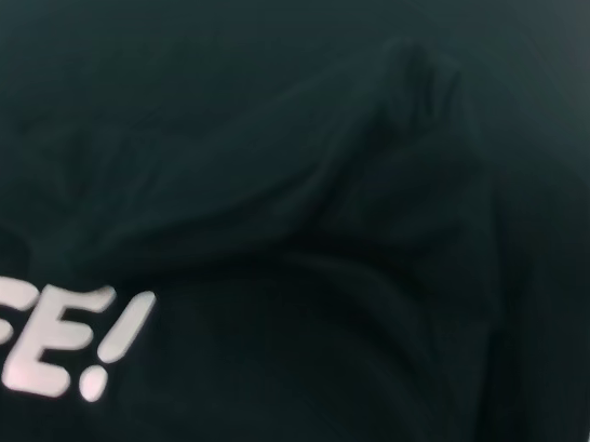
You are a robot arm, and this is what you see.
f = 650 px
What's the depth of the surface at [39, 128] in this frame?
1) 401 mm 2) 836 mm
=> 1)
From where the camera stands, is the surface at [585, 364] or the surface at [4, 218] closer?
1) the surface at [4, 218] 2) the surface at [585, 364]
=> 2)
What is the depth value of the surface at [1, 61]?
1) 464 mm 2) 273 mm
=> 1)
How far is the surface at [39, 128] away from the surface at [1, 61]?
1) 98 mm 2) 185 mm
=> 1)
